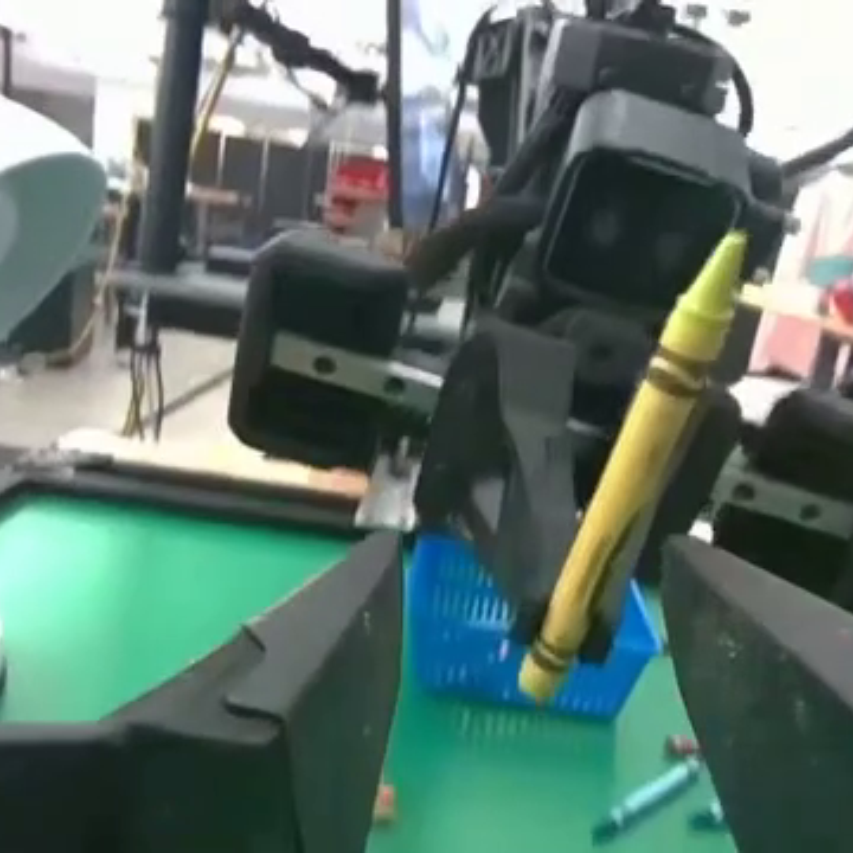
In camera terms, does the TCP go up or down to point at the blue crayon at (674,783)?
Down.

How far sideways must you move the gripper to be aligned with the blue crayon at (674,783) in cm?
Right: 10.0 centimetres.

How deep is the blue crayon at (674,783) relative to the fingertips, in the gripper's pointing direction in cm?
~22.3 centimetres.

